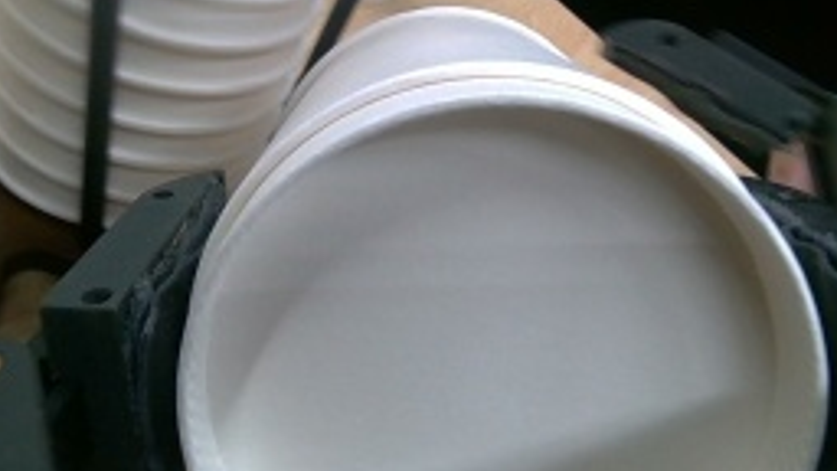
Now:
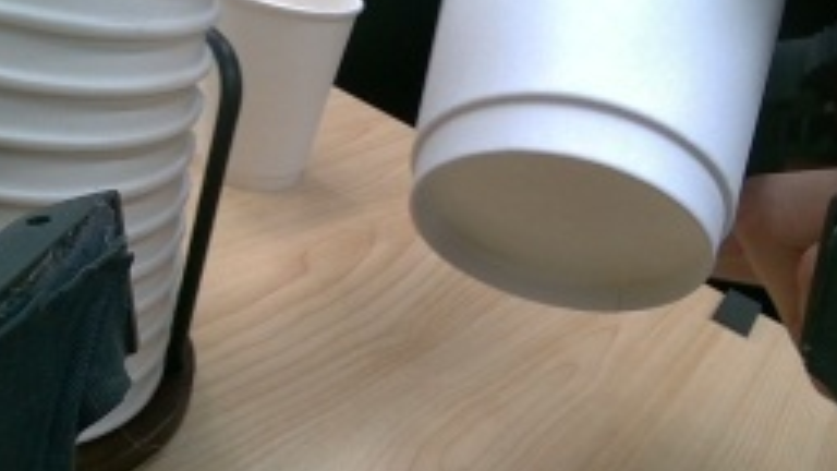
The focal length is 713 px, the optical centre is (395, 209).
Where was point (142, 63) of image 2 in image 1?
out of view
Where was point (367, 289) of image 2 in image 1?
hidden
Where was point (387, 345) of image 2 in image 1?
hidden
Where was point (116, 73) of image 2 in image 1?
out of view
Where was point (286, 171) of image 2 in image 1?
out of view
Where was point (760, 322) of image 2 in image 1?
hidden
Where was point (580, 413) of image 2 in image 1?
hidden
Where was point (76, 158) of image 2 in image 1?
out of view
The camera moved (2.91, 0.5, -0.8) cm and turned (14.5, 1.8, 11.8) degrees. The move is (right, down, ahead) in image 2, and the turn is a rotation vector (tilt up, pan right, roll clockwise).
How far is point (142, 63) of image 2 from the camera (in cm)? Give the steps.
In image 1: out of view, so can't triangulate
Depth by eye ≈ 16.5 cm
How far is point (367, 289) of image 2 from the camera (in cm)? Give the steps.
In image 1: hidden, so can't triangulate
Depth by eye ≈ 34.4 cm
